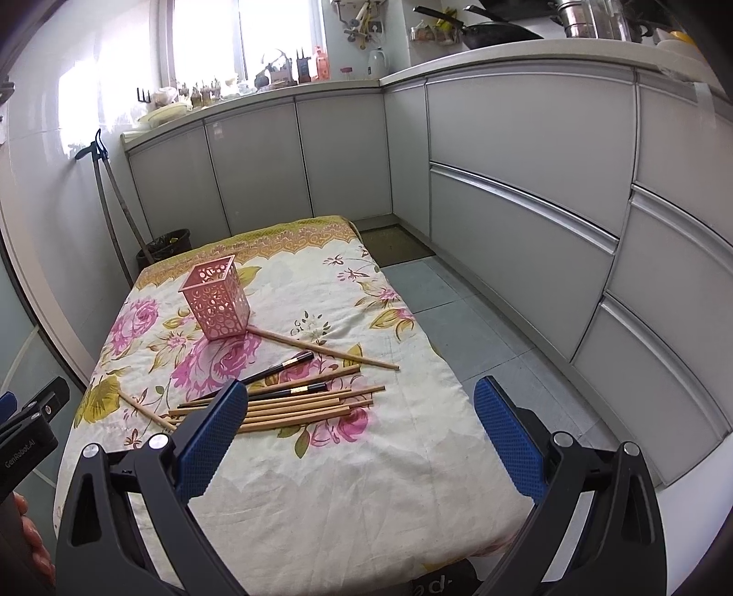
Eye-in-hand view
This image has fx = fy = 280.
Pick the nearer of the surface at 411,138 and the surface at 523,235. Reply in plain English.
Should be the surface at 523,235.

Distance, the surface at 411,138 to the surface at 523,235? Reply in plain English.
Close to 63.8 cm.

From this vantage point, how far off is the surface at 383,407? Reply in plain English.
Somewhere near 28.0 cm.

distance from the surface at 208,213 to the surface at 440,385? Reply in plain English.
Just about 123.4 cm.

